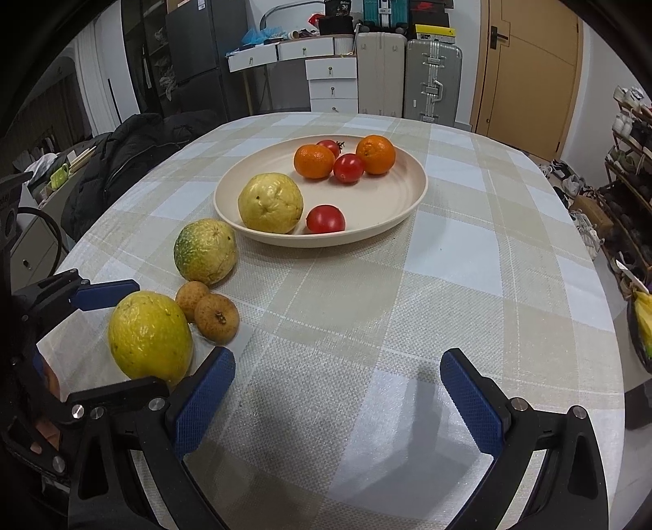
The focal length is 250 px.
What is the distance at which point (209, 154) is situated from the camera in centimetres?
34.4

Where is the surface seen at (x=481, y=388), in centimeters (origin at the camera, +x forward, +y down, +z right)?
(7.4, 3.8, 5.2)

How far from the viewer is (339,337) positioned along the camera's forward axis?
0.456ft

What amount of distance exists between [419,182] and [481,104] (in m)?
2.244

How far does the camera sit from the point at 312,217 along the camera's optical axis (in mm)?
168

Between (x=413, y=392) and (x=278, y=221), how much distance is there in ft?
0.434

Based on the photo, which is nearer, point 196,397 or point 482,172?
point 196,397

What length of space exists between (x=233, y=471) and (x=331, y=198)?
222mm

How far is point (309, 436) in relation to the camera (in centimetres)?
10.5

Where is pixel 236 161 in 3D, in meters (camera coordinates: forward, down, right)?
(0.306, -0.173, -0.145)

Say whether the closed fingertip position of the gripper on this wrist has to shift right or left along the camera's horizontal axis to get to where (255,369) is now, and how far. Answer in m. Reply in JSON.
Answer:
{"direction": "left", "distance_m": 0.047}

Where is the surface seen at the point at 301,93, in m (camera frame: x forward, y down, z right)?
(1.811, -1.739, -0.337)

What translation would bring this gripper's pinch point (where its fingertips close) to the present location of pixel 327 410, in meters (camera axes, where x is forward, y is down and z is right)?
(-0.016, 0.028, -0.006)

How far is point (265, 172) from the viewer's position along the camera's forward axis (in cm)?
25.9

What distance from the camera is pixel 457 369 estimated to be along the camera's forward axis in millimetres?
93

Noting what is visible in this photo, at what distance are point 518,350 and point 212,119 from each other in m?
1.117

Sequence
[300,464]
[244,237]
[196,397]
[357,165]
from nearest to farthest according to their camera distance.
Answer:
[196,397]
[300,464]
[244,237]
[357,165]

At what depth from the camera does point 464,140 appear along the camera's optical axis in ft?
1.150

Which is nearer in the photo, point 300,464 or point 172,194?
point 300,464

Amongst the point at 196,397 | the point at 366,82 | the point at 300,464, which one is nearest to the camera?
the point at 196,397

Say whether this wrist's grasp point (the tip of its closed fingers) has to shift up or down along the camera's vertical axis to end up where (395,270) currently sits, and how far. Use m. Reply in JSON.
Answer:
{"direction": "up", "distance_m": 0.045}

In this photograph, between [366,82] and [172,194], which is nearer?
[172,194]

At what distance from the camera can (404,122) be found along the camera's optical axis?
1.303ft

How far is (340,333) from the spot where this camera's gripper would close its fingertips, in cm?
1.4

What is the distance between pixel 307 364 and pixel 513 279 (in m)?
0.162

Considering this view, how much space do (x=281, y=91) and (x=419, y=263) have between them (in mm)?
2511

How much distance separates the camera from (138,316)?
91mm
